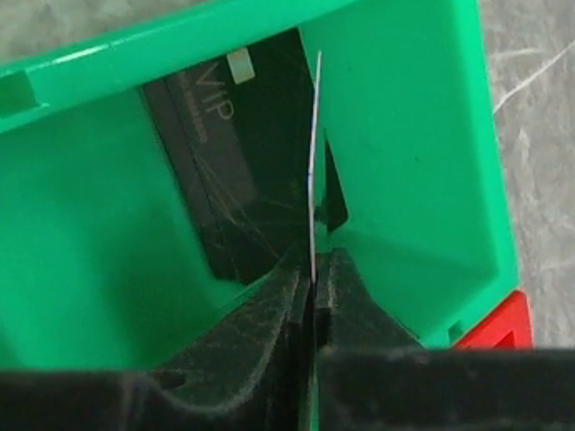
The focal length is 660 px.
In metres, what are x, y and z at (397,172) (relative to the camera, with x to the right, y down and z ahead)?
(0.038, -0.015, 0.225)

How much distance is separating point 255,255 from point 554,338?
9.33 inches

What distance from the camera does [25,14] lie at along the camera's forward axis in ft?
0.613

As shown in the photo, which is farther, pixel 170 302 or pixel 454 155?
pixel 170 302

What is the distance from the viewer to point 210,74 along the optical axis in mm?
217

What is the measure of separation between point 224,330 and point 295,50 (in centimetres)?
15.7

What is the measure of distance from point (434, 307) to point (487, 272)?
23mm

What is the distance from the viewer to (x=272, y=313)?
0.332 feet

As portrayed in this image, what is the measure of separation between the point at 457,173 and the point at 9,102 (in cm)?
13.4

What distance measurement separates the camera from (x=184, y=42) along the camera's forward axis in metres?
0.131

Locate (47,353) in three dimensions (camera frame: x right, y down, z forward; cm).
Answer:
(-7.3, 4.2, 20.9)

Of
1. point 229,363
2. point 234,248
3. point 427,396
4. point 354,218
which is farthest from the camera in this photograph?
point 354,218

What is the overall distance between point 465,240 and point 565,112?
183 mm

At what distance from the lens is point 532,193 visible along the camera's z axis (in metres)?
0.349

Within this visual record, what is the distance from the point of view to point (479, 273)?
21.4 centimetres

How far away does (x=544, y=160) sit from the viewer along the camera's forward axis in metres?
0.350

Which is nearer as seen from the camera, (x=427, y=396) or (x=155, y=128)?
(x=427, y=396)

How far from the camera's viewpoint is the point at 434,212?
21.9cm

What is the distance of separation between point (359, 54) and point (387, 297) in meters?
0.081

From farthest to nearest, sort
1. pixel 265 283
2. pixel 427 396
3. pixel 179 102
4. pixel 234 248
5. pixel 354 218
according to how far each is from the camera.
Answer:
pixel 354 218, pixel 234 248, pixel 179 102, pixel 265 283, pixel 427 396

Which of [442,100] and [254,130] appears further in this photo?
[254,130]

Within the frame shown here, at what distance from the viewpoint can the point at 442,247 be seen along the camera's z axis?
8.83 inches

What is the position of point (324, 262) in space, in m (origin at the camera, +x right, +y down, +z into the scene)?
(0.007, 0.009, 0.130)
